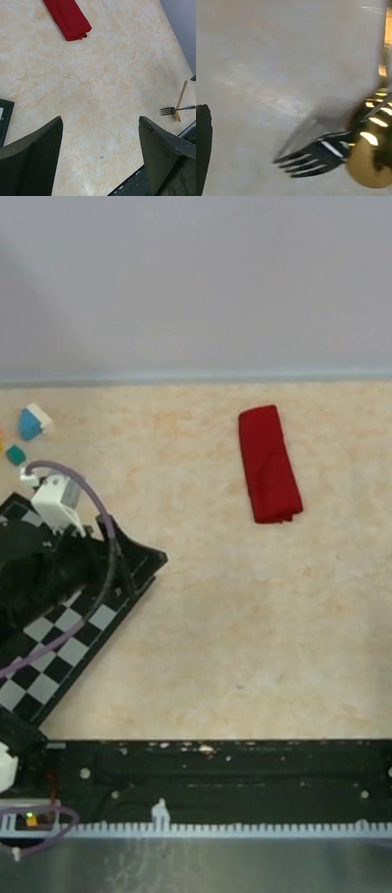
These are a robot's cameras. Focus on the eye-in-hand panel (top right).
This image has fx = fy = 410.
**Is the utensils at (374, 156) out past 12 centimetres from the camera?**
yes

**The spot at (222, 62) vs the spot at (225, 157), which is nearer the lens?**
the spot at (222, 62)

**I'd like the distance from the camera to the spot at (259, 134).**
roughly 27.2 centimetres

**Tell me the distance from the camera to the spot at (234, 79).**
roughly 25.1 centimetres

